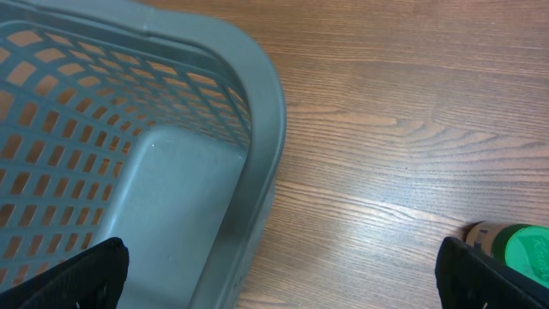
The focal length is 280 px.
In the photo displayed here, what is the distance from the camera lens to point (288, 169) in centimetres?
41.8

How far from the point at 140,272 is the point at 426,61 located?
53.2cm

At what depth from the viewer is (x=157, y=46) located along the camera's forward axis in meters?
0.185

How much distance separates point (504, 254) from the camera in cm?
27.8

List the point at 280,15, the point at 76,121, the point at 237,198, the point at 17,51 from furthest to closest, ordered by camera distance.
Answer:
the point at 280,15 > the point at 76,121 > the point at 17,51 > the point at 237,198

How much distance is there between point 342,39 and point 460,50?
17.2 centimetres

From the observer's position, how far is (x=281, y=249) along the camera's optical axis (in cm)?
39.8

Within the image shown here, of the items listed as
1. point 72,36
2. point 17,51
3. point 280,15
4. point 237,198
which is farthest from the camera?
point 280,15

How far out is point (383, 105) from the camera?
412 millimetres

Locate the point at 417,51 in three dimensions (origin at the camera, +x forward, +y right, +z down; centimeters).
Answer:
(41.9, 21.5, -15.6)

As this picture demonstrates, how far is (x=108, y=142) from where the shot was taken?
0.387 m

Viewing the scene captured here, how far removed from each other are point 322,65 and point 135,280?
0.433 metres

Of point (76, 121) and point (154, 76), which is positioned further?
point (76, 121)

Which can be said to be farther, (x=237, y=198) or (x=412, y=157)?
(x=412, y=157)

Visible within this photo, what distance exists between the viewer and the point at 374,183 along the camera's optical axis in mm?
393

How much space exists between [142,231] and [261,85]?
37.5cm

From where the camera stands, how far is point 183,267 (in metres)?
0.406

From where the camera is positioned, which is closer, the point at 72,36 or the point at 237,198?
the point at 237,198

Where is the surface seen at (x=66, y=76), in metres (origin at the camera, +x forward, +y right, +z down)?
(0.296, -0.224, -0.084)

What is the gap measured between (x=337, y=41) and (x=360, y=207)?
261mm

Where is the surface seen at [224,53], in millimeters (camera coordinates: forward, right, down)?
(156, -29, -57)

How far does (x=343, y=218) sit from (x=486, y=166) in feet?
0.668

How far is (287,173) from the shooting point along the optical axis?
0.417m
